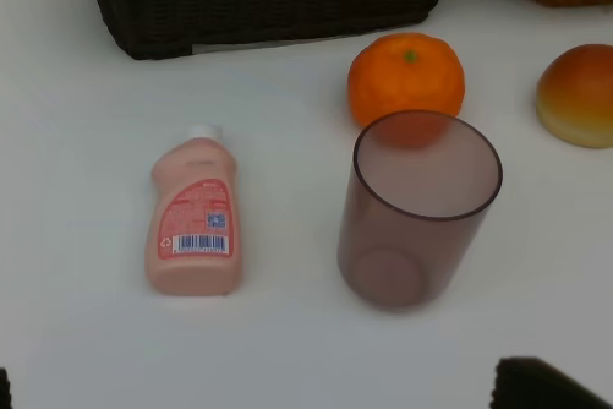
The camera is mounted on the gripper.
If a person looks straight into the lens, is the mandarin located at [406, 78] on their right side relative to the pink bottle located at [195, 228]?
no
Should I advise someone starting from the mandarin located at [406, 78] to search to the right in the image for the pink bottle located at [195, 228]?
no
